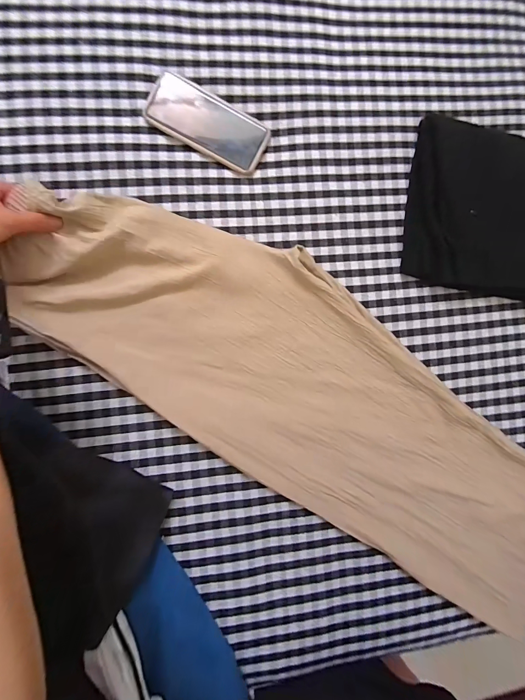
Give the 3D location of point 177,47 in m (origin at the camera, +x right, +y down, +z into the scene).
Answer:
(-0.120, -0.436, 0.405)

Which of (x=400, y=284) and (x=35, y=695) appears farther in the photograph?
(x=400, y=284)

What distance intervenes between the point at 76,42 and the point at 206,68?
17.6cm

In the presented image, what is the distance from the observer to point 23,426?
0.37 meters

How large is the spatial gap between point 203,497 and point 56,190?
471 mm

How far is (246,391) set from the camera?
0.45 metres

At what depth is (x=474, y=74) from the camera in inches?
16.18

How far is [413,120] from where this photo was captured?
41.5 cm

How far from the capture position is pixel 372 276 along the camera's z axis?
441 mm

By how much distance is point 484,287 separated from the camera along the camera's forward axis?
1.368ft

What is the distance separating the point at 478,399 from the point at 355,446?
0.21m

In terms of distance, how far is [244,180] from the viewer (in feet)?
1.42

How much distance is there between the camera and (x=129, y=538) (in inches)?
17.42

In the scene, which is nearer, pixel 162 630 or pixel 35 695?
pixel 35 695

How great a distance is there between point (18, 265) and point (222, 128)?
0.33 metres

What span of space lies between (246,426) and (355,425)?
0.16m

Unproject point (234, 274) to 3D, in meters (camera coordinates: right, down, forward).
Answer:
(-0.035, -0.109, 0.419)

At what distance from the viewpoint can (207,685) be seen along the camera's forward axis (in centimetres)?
46.3

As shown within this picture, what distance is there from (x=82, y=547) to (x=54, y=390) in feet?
0.65

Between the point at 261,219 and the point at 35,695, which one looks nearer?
the point at 35,695

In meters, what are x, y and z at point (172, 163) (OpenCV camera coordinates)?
(-0.127, -0.273, 0.429)
